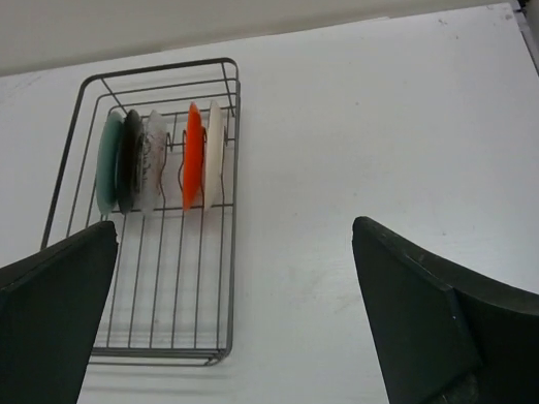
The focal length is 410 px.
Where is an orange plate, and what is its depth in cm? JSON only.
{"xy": [194, 146], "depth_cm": 51.3}
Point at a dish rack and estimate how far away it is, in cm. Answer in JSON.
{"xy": [168, 311], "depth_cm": 55.6}
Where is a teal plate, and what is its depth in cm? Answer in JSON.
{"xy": [114, 127], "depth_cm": 54.1}
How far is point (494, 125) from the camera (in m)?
0.578
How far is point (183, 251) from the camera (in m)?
0.590
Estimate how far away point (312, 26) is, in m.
0.735
